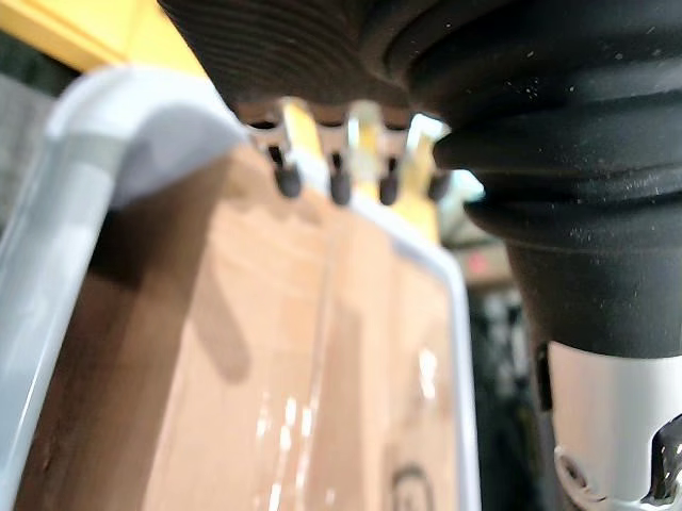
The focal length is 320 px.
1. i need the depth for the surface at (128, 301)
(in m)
0.152 m
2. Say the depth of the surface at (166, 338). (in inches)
5.2 in
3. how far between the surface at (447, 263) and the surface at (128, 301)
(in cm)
33.9 cm
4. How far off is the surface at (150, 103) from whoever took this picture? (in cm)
14.9 cm
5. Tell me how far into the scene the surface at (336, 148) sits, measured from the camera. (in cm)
12.7 cm
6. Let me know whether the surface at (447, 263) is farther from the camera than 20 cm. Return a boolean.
true
